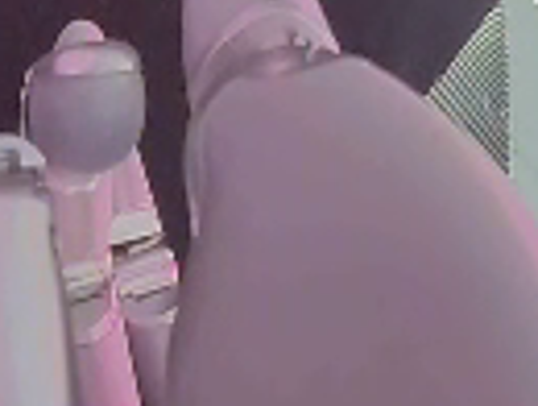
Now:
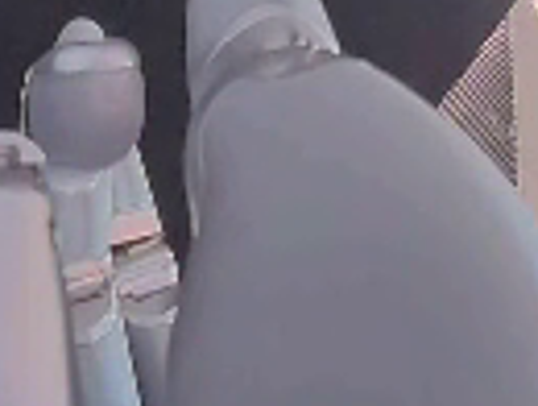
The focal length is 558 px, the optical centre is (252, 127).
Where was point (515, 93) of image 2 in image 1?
[509, 80]
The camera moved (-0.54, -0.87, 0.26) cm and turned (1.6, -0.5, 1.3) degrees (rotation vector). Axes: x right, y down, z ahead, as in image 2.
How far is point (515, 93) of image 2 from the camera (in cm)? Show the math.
In image 1: (509, 80)
Lens distortion: too large to triangulate
Depth ≈ 201.6 cm
